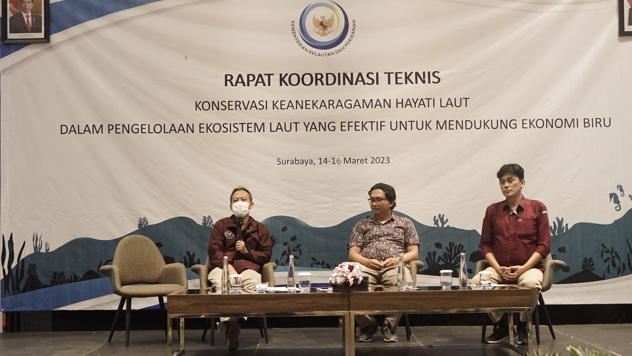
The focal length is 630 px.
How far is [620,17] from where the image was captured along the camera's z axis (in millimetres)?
5057

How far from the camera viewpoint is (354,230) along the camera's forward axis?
4596 millimetres

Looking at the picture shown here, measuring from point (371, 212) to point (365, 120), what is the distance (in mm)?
752

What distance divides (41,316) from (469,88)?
402cm

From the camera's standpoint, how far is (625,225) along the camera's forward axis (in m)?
5.02

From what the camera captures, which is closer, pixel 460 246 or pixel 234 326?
pixel 234 326

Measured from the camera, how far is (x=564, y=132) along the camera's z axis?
5.04 metres

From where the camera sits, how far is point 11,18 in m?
5.12

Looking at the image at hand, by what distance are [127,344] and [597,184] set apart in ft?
12.6

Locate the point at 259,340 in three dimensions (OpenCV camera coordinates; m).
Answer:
(-0.42, 1.19, 4.59)

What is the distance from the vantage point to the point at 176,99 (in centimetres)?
513

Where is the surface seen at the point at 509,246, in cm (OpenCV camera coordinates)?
(135, 47, 433)

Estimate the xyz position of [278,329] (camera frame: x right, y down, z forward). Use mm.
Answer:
(-309, 1230, 5101)

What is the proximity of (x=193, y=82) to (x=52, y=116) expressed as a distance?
3.86 feet

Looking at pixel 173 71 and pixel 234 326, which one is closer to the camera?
pixel 234 326

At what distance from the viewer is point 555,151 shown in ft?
16.5

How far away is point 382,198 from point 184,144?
172 centimetres

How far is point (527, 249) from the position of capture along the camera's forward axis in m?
4.32

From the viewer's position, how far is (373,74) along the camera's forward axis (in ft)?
16.9

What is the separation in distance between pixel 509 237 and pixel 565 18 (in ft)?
6.55

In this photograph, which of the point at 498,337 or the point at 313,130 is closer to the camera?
the point at 498,337
